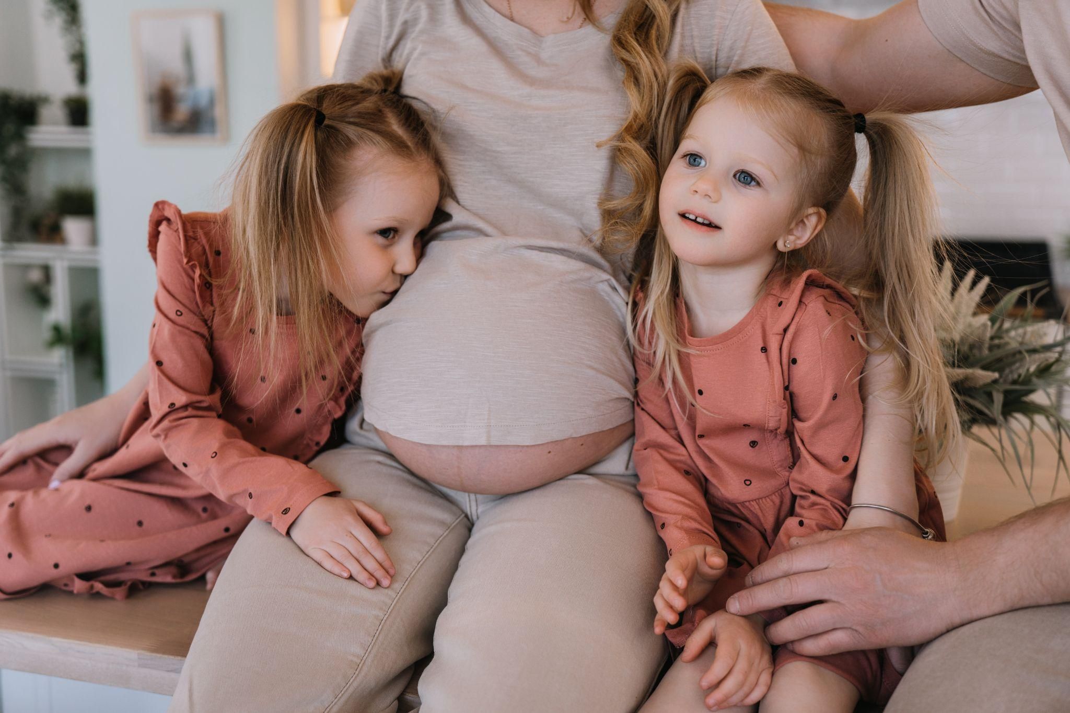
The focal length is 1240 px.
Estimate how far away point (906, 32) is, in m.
1.040
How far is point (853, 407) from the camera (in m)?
0.980
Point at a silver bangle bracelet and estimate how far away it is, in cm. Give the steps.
Location: (918, 525)
Endpoints: (857, 502), (935, 534)
Span in pixels = sqrt((935 - 857)^2 + (534 - 502)^2) = 84 px
Actual span ≈ 6.5 cm
Distance = focal length * actual span / span in pixels = 1240 * 6.5 / 84 = 96.0 cm
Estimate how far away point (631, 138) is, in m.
1.043
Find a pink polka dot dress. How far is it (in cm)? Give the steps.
Location: (763, 444)
Endpoints: (763, 296), (779, 665)
Span in pixels = sqrt((779 - 763)^2 + (665 - 296)^2) = 369 px
Actual span ≈ 29.6 cm
Distance = focal length * actual span / span in pixels = 1240 * 29.6 / 369 = 99.5 cm
